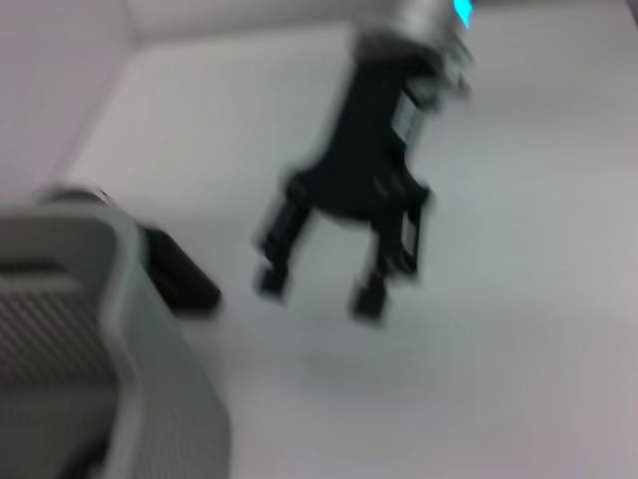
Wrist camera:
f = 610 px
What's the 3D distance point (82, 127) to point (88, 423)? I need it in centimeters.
Approximately 36.2 cm.
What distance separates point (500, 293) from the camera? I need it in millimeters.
Approximately 435 mm.
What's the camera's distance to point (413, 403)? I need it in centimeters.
Approximately 39.5 cm.
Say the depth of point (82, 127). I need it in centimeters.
Approximately 67.0 cm.
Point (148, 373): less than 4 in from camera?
No.
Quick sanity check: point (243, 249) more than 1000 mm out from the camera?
No.
